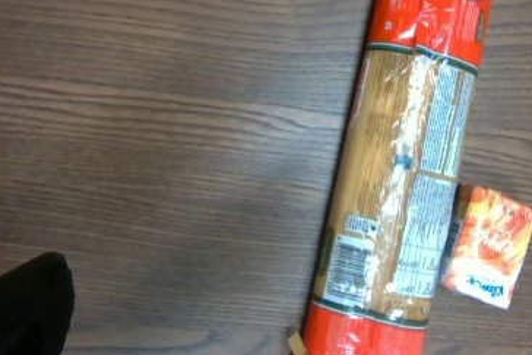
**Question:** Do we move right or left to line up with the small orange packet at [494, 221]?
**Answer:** right

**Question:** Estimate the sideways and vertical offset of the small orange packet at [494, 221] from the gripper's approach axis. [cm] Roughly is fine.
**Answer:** right 12; down 14

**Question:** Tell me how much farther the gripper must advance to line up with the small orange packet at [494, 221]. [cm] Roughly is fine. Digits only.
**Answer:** 20

